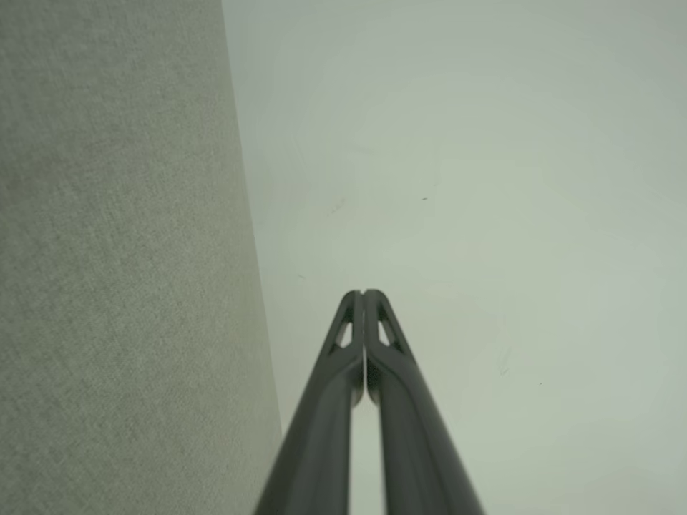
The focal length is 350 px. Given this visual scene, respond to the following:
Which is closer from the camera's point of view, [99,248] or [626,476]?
[99,248]

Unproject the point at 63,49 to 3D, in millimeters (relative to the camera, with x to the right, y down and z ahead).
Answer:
(-111, -83, 134)

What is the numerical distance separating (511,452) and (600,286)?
567 millimetres

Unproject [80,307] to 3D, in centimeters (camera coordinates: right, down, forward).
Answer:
(-11.1, 2.1, 14.9)

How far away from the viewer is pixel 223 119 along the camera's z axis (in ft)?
0.98

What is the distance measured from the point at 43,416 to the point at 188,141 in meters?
0.17

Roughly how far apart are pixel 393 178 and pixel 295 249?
23.9 centimetres

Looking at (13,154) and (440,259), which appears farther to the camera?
(440,259)

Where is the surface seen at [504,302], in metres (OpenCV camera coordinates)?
(0.338, 0.094, 0.732)

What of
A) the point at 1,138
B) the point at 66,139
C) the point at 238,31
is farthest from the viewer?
the point at 238,31

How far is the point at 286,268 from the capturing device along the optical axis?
73.3 centimetres

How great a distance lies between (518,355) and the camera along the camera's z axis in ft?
2.63

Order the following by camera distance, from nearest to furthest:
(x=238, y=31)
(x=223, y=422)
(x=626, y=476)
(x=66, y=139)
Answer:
(x=66, y=139) → (x=223, y=422) → (x=238, y=31) → (x=626, y=476)

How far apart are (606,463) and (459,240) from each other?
87.2 cm

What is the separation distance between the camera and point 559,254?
0.67 metres

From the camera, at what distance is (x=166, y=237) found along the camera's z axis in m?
0.21

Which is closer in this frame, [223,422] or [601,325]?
[223,422]

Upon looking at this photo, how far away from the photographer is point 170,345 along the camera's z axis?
21.2 cm

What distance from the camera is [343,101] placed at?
1.834ft

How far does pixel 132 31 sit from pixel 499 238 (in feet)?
2.10

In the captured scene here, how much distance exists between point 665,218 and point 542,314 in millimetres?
287

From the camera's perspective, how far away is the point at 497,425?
0.93 metres

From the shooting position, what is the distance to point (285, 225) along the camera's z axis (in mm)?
682
